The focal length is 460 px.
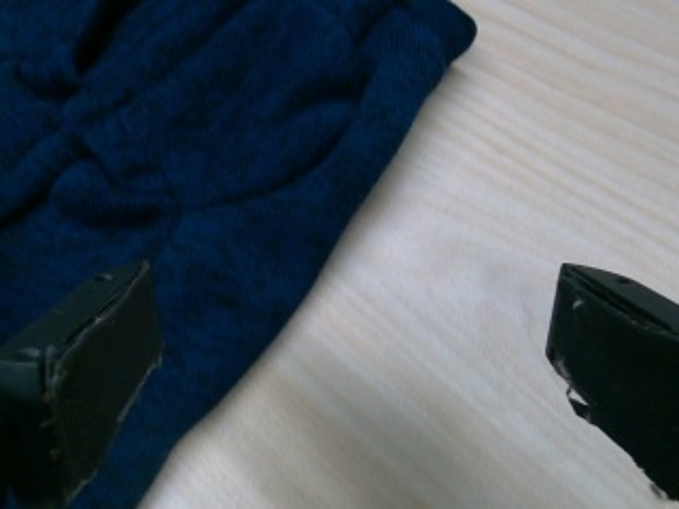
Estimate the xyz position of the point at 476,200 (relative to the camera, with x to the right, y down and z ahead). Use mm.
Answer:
(48, -19, 165)

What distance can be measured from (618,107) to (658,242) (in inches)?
2.21

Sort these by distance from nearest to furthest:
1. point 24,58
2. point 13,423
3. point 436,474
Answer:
point 13,423 < point 436,474 < point 24,58

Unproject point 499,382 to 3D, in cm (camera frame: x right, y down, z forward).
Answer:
(4.7, 3.8, 14.0)

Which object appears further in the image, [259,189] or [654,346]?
[259,189]

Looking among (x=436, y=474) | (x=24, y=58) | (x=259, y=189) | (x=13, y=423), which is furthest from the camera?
(x=24, y=58)

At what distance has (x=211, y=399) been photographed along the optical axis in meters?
0.135

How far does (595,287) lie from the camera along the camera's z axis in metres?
0.084

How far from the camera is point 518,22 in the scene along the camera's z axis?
19.8cm

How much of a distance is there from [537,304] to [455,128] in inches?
2.83

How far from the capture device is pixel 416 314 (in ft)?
0.486

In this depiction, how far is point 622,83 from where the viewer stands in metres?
0.183

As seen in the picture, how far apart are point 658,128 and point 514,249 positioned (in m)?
0.076

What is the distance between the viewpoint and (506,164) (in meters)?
0.170

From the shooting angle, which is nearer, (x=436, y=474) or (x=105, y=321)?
(x=105, y=321)

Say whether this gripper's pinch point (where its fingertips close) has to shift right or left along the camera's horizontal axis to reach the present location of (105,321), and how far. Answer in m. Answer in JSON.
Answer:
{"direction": "left", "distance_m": 0.040}

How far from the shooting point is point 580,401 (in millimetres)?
136

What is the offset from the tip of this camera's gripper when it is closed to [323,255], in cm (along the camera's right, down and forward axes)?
(-0.8, -0.8, 3.8)

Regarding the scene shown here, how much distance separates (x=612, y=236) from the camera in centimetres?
15.8

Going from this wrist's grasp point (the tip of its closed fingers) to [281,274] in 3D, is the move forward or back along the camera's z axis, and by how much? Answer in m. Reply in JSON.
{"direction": "forward", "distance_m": 0.033}

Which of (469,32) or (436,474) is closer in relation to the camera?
(436,474)

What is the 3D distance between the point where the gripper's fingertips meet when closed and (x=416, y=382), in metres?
0.046

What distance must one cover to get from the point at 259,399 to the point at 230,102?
9.9 centimetres

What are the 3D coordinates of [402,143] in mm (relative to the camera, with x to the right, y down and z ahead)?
(22, -39, 163)

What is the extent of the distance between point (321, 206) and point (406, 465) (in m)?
0.082

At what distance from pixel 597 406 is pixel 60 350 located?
87mm

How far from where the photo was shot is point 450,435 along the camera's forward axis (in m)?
0.134
